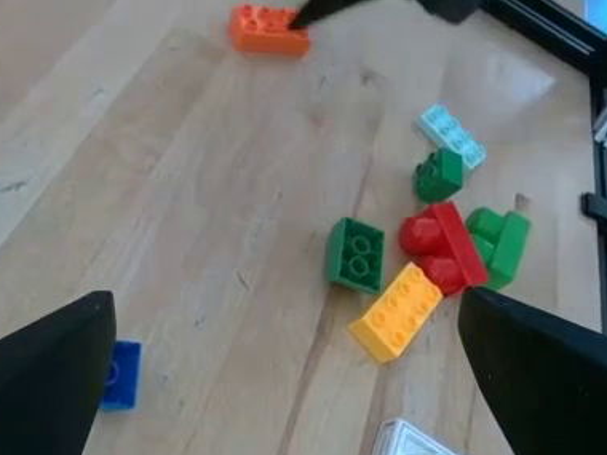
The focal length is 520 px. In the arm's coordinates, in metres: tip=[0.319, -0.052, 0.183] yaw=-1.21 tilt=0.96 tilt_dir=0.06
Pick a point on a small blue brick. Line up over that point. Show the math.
Small blue brick: at (123, 375)
Spot straight below the gripper: (113, 435)
Error right in the image ≈ -0.002 m
Error up in the image ≈ 0.024 m
Image right, in the arm's axes = (cos(yaw), sin(yaw)) = (cos(-1.21), sin(-1.21)) = (0.353, -0.936)
Image up, in the arm's axes = (-sin(yaw), cos(yaw)) = (0.936, 0.353)
Move = error right × image right + error up × image up = -0.002 × (0.353, -0.936) + 0.024 × (0.936, 0.353) = (0.022, 0.010) m
Target = tip + move = (0.319, -0.052) + (0.022, 0.010) = (0.341, -0.042) m
Distance to move = √(0.022² + 0.010²) = 0.024 m
Already lined up (within 0.02 m)? 0.024 ≥ 0.02, so no
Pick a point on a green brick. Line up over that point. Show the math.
Green brick: at (353, 253)
Spot straight below the gripper: (113, 435)
Error right in the image ≈ 0.137 m
Error up in the image ≈ 0.114 m
Image right, in the arm's axes = (cos(yaw), sin(yaw)) = (cos(-1.21), sin(-1.21)) = (0.353, -0.936)
Image up, in the arm's axes = (-sin(yaw), cos(yaw)) = (0.936, 0.353)
Move = error right × image right + error up × image up = 0.137 × (0.353, -0.936) + 0.114 × (0.936, 0.353) = (0.155, -0.088) m
Target = tip + move = (0.319, -0.052) + (0.155, -0.088) = (0.474, -0.140) m
Distance to move = √(0.155² + (-0.088)²) = 0.178 m
Already lined up (within 0.02 m)? 0.178 ≥ 0.02, so no
